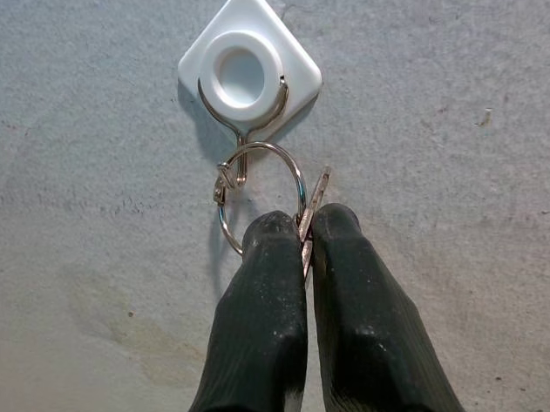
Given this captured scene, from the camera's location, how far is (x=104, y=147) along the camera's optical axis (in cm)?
16.0

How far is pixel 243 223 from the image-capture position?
154mm

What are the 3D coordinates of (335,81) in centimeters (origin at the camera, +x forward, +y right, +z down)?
(11.7, 2.0, -4.2)

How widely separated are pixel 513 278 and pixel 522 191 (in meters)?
0.034

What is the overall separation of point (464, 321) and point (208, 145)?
12.4 cm

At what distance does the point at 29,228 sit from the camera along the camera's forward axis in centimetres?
20.0

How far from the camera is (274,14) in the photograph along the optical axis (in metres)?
0.113

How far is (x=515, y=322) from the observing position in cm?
13.2

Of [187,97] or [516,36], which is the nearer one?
[516,36]

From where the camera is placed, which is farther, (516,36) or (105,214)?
(105,214)

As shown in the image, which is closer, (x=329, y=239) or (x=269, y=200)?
(x=329, y=239)

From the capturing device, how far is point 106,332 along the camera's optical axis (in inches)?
8.65

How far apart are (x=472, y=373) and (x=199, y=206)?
5.42 inches

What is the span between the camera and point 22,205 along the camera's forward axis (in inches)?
7.60

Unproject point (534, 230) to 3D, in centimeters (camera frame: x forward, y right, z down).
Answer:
(11.6, 8.7, 0.8)

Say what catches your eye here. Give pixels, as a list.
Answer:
- silver key ring (259,197)

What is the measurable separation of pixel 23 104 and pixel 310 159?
0.140 m

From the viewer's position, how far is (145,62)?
0.136 m
